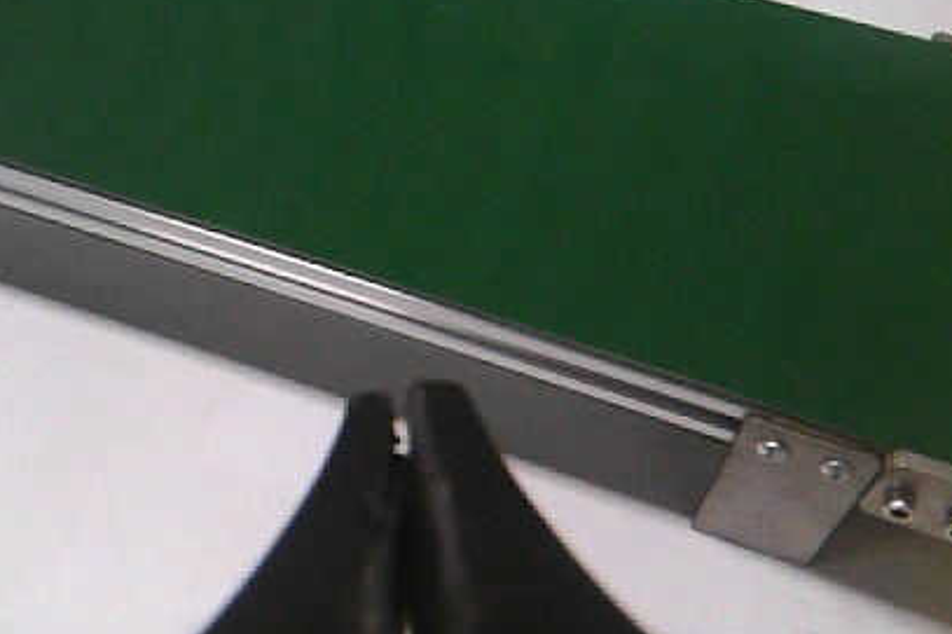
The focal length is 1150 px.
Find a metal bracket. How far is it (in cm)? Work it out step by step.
Position in the image: (789, 490)
Edge pixels: (720, 467), (845, 513)
Size in the image = sqrt((845 - 720)**2 + (513 - 467)**2) = 133 px
Real size ~ 3.3 cm
Depth = focal length * real size / size in the image = 1150 * 3.3 / 133 = 28.5 cm
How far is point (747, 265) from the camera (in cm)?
31.2
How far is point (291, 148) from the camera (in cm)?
33.3
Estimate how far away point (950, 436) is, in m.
0.28
